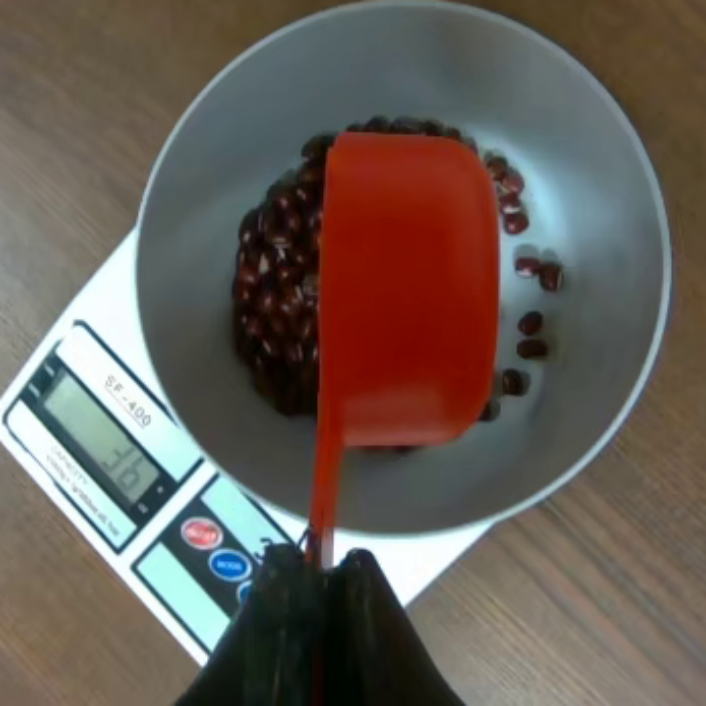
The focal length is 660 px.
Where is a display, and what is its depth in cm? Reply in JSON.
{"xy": [74, 407], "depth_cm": 23.7}
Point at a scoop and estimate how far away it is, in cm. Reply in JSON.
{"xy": [412, 241], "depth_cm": 9.7}
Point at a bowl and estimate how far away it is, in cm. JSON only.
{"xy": [389, 55], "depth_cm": 16.1}
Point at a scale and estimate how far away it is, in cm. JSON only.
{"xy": [159, 511], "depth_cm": 23.1}
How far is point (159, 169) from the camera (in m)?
0.156
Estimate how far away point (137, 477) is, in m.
0.232
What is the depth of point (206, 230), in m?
0.176
